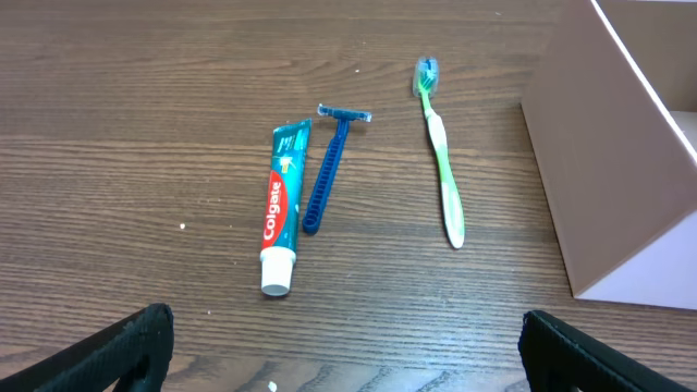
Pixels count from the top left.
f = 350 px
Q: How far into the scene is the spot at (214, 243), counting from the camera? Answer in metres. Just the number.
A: 0.230
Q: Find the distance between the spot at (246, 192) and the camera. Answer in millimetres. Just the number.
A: 254
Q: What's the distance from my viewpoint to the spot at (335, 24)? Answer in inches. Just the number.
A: 15.6
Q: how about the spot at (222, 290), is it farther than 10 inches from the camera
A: nope
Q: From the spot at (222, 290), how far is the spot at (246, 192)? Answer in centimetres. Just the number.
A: 7.4
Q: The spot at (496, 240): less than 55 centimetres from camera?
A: yep
